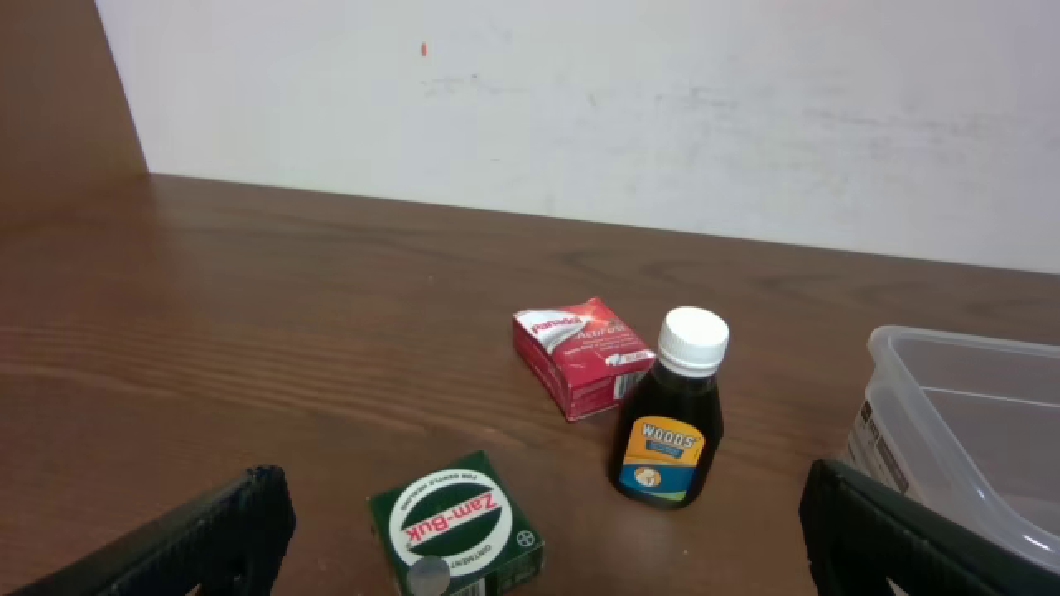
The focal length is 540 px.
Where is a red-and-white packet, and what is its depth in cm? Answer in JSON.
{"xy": [587, 355], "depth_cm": 34.4}
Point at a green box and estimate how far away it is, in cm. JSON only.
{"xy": [448, 519], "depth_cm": 24.7}
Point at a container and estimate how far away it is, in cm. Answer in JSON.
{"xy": [954, 449], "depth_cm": 20.2}
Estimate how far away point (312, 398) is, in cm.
34.5
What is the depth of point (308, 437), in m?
0.316
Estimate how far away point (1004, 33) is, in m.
0.469
